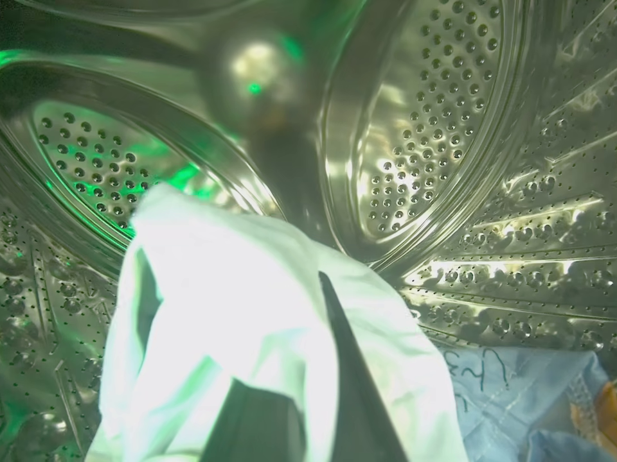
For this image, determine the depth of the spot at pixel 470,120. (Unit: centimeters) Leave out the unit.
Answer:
32.0
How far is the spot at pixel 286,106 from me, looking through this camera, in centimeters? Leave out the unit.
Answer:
29.1
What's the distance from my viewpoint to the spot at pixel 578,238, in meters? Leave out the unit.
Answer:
0.241
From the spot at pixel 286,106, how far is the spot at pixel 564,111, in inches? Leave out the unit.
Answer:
9.6
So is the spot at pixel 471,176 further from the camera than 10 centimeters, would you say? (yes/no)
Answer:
yes
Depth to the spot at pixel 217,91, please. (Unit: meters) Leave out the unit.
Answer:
0.279
